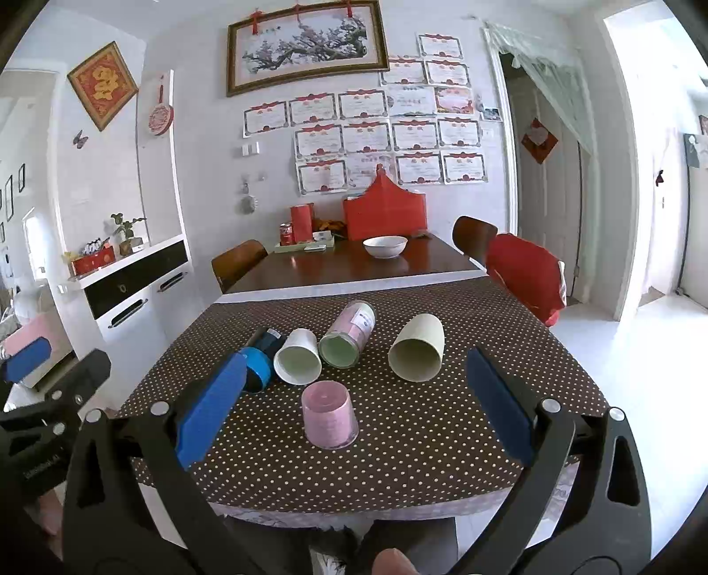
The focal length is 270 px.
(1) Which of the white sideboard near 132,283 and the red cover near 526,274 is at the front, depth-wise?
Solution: The red cover is closer.
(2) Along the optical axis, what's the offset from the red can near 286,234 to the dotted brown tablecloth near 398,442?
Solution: Looks like -110.0 centimeters.
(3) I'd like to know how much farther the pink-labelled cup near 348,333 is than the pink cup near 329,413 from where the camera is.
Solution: Close to 15.5 centimeters.
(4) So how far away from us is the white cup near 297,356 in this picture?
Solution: 41.0 centimeters.
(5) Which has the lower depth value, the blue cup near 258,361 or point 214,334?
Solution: The blue cup near 258,361 sits closer.
